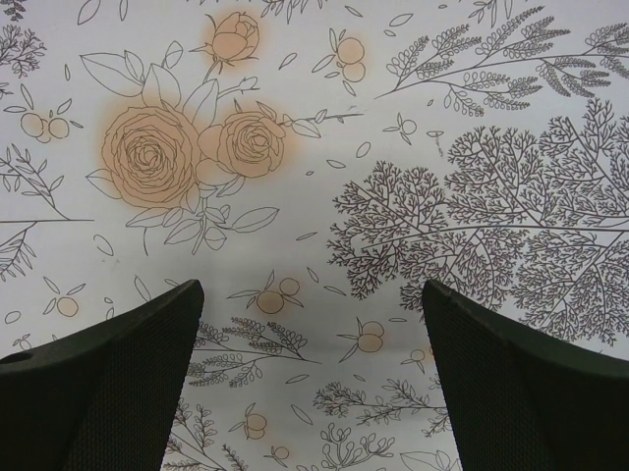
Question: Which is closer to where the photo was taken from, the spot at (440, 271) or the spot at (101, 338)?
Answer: the spot at (101, 338)

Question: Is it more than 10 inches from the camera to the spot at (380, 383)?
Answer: no

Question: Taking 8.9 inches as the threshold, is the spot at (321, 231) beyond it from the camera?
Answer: no

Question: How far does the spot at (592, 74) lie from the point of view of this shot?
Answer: 5.8 inches

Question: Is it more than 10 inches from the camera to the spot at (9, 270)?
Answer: no

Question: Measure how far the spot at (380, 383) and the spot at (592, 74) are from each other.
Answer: 6.0 inches

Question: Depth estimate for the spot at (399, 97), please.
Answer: 5.9 inches

